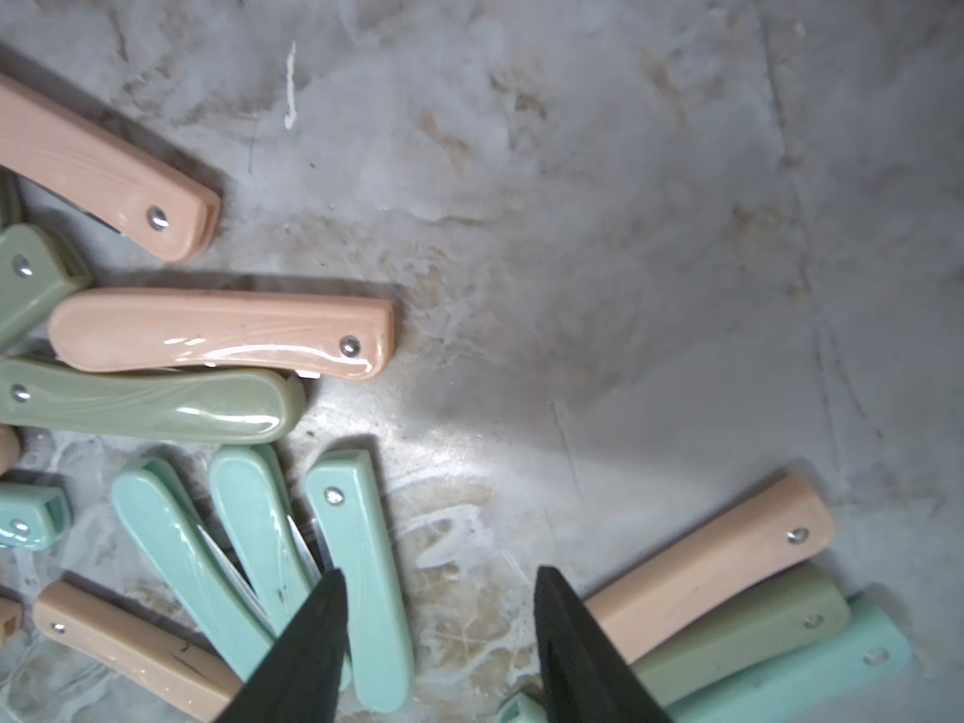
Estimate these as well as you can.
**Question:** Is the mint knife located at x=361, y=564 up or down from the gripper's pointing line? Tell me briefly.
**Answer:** You'd move down.

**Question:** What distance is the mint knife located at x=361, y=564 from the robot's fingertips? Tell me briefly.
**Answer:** The mint knife located at x=361, y=564 is 46 mm away.

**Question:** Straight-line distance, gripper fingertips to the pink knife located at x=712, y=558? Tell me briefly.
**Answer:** My estimate: 83 mm.

